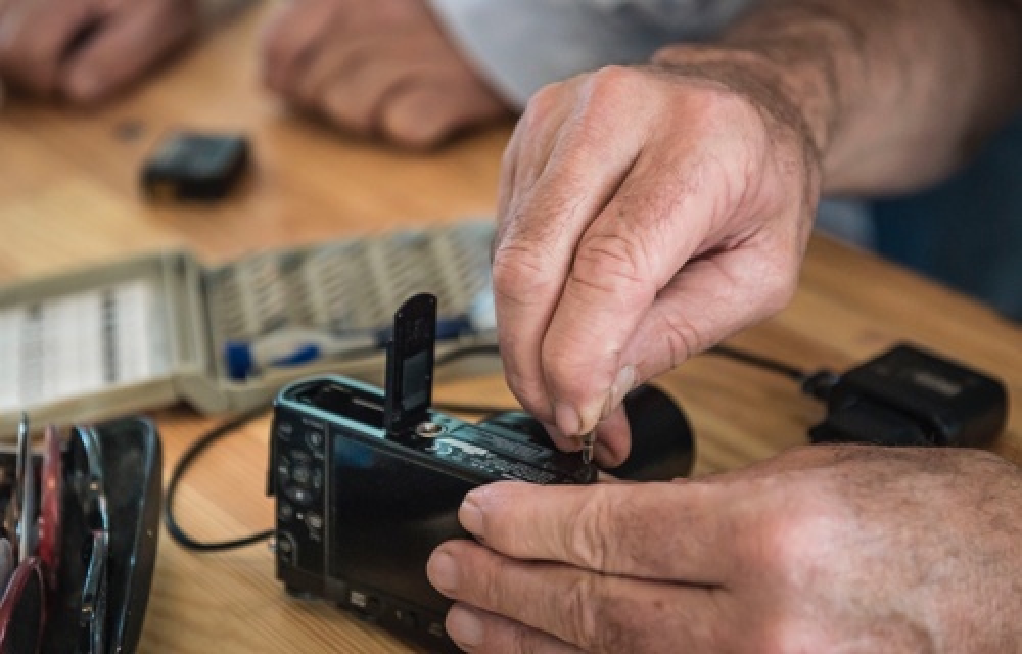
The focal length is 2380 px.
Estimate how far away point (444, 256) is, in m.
0.946
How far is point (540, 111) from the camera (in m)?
0.766
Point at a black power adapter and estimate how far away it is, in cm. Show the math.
Location: (910, 403)
Edges: (804, 389), (1006, 405)
Span in pixels = √((1006 − 804)² + (405 − 389)²) = 203 px
True span ≈ 6.9 cm
Distance = focal length × true span / span in pixels = 2380 × 6.9 / 203 = 80.9 cm
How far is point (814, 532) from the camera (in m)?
0.626
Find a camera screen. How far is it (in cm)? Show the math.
Location: (391, 520)
Edges: (364, 444), (420, 605)
Span in pixels = √((420 − 364)² + (605 − 444)²) = 170 px
True span ≈ 5.0 cm
Distance = focal length × true span / span in pixels = 2380 × 5.0 / 170 = 70.0 cm
